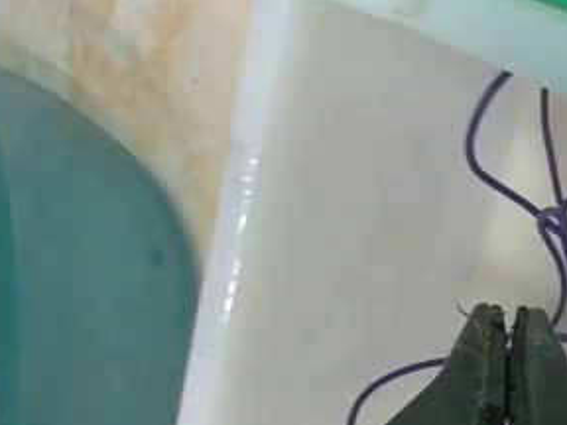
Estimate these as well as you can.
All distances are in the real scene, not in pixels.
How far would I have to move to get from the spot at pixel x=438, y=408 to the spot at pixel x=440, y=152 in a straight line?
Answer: 89 mm
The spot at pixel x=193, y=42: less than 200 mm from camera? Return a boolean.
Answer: false
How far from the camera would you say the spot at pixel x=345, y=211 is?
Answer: 169 mm
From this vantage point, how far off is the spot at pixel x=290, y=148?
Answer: 156 mm
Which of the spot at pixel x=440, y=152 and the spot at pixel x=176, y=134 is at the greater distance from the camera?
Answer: the spot at pixel x=176, y=134
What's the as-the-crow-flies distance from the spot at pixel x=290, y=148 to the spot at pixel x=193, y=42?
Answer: 152 mm
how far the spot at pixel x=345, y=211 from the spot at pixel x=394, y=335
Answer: 37 mm
